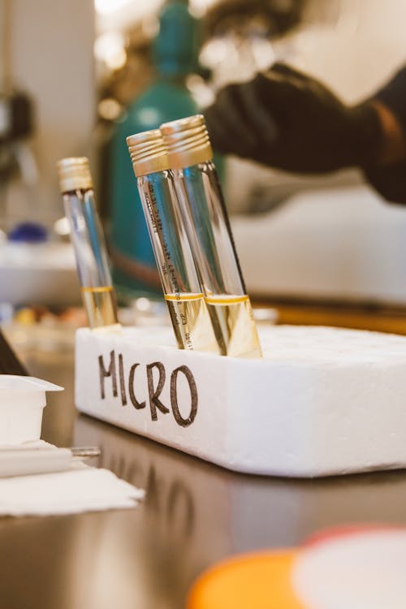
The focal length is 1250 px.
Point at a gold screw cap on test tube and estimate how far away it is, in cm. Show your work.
Pixel: (187, 141)
Edges: (181, 118), (192, 164)
Span in pixels = sqrt((192 - 181)^2 + (164 - 118)^2) = 47 px
True span: about 1.7 cm
Depth = focal length * true span / span in pixels = 1250 * 1.7 / 47 = 45.2 cm
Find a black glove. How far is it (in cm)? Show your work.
Pixel: (293, 123)
Edges: (207, 110), (381, 140)
Span in pixels = sqrt((381 - 207)^2 + (140 - 110)^2) = 177 px
True span: about 17.7 cm
Depth = focal length * true span / span in pixels = 1250 * 17.7 / 177 = 125.0 cm
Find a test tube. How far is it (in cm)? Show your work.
Pixel: (210, 236)
Edges: (181, 119), (243, 356)
Span in pixels = sqrt((243 - 181)^2 + (356 - 119)^2) = 245 px
True span: about 8.9 cm
Depth = focal length * true span / span in pixels = 1250 * 8.9 / 245 = 45.4 cm
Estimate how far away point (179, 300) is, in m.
0.477
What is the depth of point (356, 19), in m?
1.564
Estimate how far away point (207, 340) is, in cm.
48.2
